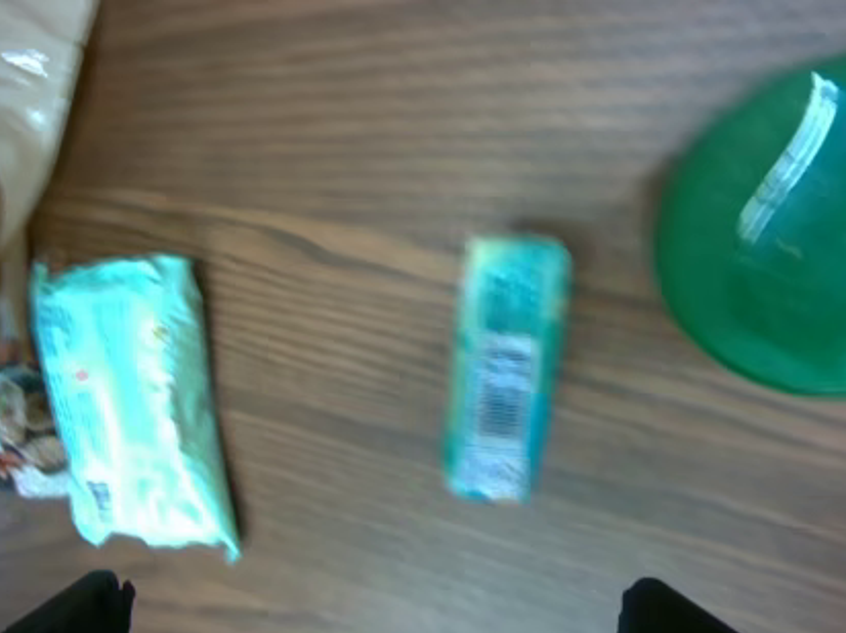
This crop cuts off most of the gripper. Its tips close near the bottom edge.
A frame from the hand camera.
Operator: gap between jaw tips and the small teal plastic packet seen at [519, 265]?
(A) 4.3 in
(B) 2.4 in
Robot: A
